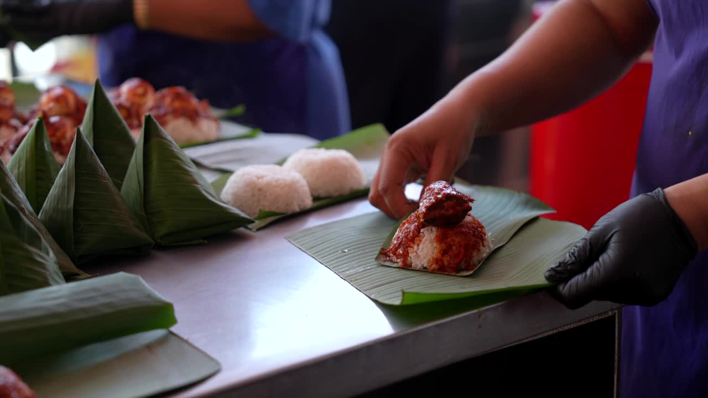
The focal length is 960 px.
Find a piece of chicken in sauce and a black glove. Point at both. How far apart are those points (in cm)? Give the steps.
Piece of chicken in sauce: pixel (443, 204), depth ≈ 94.0 cm
Black glove: pixel (626, 256), depth ≈ 84.6 cm
Difference across the image ≈ 15.9 cm
Depth difference = 94.0 - 84.6 = 9.4 cm
Straight-line distance = √(difference across the image² + depth difference²) = √(15.9² + 9.4²) = 18.5 cm
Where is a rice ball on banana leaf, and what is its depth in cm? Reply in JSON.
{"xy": [267, 190], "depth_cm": 112.4}
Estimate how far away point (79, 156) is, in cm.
99.0
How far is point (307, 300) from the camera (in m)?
0.884
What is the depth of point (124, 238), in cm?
97.4
